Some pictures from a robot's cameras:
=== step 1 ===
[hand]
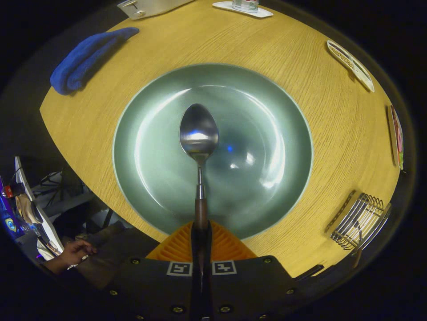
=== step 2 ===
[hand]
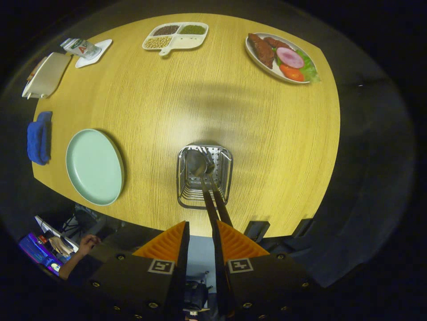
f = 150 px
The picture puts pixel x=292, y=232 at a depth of 34.3 cm.
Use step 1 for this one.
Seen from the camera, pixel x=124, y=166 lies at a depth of 13.4 cm.
